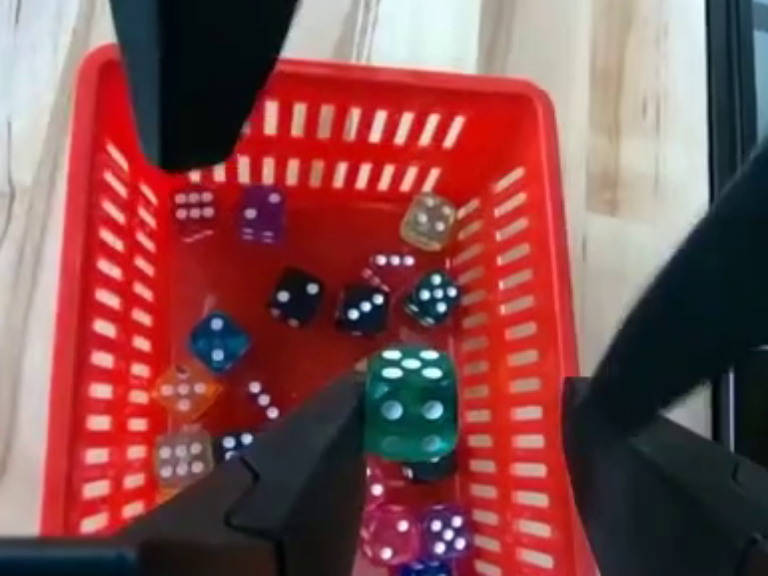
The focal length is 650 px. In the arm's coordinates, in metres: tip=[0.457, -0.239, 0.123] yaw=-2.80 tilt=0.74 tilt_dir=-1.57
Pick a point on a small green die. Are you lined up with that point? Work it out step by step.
Small green die: pixel (409, 389)
Where the gripper would land if it went straight down: (463, 406)
Offset right in the image ≈ -0.013 m
Offset up in the image ≈ 0.000 m
Image right, in the arm's axes = (cos(yaw), sin(yaw)) = (cos(-2.80), sin(-2.80)) = (-0.942, -0.335)
Image up, in the arm's axes = (-sin(yaw), cos(yaw)) = (0.335, -0.942)
Move = offset right × image right + offset up × image up = -0.013 × (-0.942, -0.335) + 0.000 × (0.335, -0.942) = (0.012, 0.004) m
Target = tip + move = (0.457, -0.239) + (0.012, 0.004) = (0.469, -0.235) m
Length of the move = √(0.012² + 0.004²) = 0.013 m
Lined up (within 0.02 m)? 0.013 < 0.02, so yes
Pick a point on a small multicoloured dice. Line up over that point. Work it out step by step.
Small multicoloured dice: pixel (264, 198)
Where the gripper would land if it went straight down: (463, 406)
Offset right in the image ≈ -0.031 m
Offset up in the image ≈ 0.071 m
Image right, in the arm's axes = (cos(yaw), sin(yaw)) = (cos(-2.80), sin(-2.80)) = (-0.942, -0.335)
Image up, in the arm's axes = (-sin(yaw), cos(yaw)) = (0.335, -0.942)
Move = offset right × image right + offset up × image up = -0.031 × (-0.942, -0.335) + 0.071 × (0.335, -0.942) = (0.053, -0.056) m
Target = tip + move = (0.457, -0.239) + (0.053, -0.056) = (0.510, -0.295) m
Length of the move = √(0.053² + (-0.056)²) = 0.077 m
Lined up already (within 0.02 m)? 0.077 ≥ 0.02, so no
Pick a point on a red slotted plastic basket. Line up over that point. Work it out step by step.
Red slotted plastic basket: pixel (366, 136)
Where the gripper would land if it went straight down: (463, 406)
Offset right in the image ≈ -0.007 m
Offset up in the image ≈ 0.083 m
Image right, in the arm's axes = (cos(yaw), sin(yaw)) = (cos(-2.80), sin(-2.80)) = (-0.942, -0.335)
Image up, in the arm's axes = (-sin(yaw), cos(yaw)) = (0.335, -0.942)
Move = offset right × image right + offset up × image up = -0.007 × (-0.942, -0.335) + 0.083 × (0.335, -0.942) = (0.034, -0.076) m
Target = tip + move = (0.457, -0.239) + (0.034, -0.076) = (0.491, -0.315) m
Length of the move = √(0.034² + (-0.076)²) = 0.083 m
Lined up already (within 0.02 m)? 0.083 ≥ 0.02, so no
